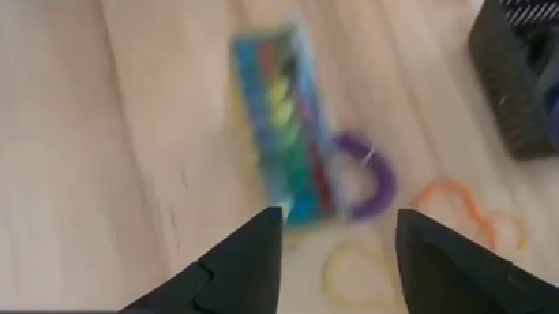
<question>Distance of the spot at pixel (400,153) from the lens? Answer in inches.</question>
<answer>About 10.0 inches.</answer>
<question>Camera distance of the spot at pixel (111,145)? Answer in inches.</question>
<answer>9.3 inches from the camera.</answer>
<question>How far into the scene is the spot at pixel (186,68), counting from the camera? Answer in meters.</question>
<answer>It's 0.252 meters away.</answer>
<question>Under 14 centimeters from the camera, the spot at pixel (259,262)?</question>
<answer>yes</answer>
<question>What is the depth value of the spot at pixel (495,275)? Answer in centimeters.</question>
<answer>It's about 6.9 centimeters away.</answer>
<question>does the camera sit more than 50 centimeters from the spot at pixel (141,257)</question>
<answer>no</answer>
